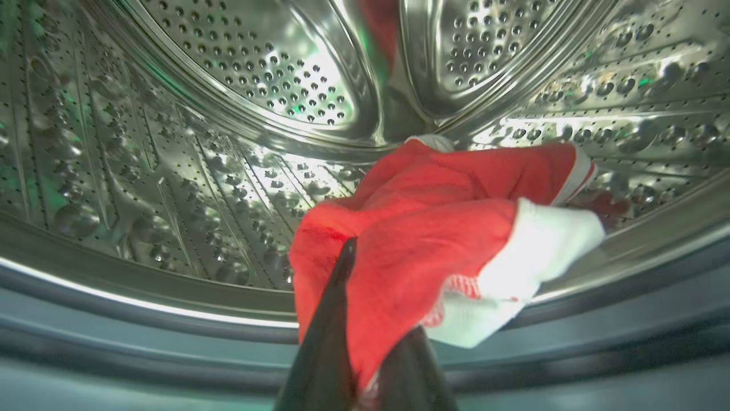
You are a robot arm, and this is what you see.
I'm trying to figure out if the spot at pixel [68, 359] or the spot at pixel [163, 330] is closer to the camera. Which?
The spot at pixel [68, 359]

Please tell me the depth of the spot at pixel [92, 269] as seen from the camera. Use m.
0.14 metres

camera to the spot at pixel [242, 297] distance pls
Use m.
0.17 metres

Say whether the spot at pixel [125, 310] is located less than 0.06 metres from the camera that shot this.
No

